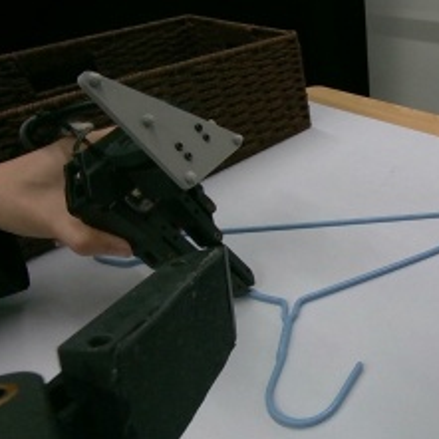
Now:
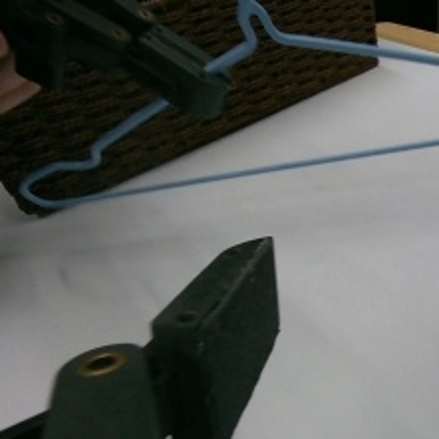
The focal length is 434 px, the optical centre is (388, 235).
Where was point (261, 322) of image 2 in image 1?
on the gripper
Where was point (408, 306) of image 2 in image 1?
[337, 329]
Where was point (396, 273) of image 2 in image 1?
[327, 303]
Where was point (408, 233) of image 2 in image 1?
[337, 270]
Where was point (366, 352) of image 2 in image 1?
[303, 367]
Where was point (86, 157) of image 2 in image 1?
hidden
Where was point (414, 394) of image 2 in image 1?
[342, 395]
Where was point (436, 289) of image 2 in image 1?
[359, 313]
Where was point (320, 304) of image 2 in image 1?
[264, 333]
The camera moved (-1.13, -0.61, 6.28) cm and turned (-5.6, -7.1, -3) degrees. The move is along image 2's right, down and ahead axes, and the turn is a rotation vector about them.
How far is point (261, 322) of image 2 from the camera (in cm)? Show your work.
In image 1: it moves with the camera, so can't triangulate
Depth ~ 9.2 cm
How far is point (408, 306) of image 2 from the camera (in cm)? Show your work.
In image 1: (337, 329)
Lens distortion: small
Corrected for the turn = (337, 329) rotated by (5.6, 7.1, 3) degrees = (388, 283)
Shift in y = 283 - 306 = -23 px
Pixels from centre = 283 - 235 = 48 px
Depth = (focal length * move down - pixels from centre * move ahead) / shift = (434 * (-0.61) - 48 * 6.28) / (-23) = (-264.74 - 301.44) / (-23) = -566.18 / (-23) = 24.6 cm
